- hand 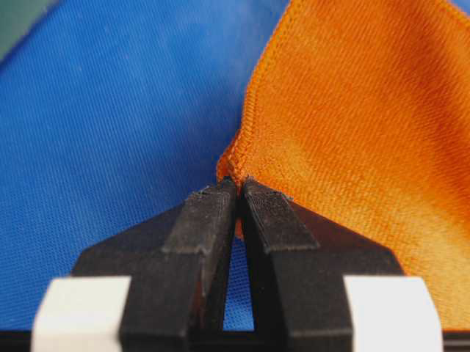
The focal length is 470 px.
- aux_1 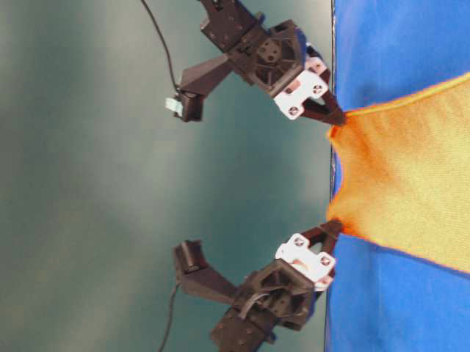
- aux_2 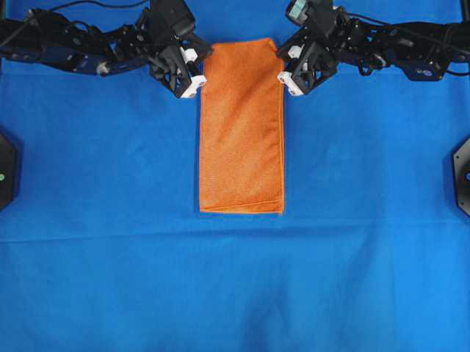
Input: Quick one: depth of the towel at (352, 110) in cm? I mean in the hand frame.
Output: 20.8
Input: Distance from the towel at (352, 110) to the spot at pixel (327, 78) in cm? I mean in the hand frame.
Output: 1.8
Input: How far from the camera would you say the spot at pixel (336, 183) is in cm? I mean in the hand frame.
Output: 19.8
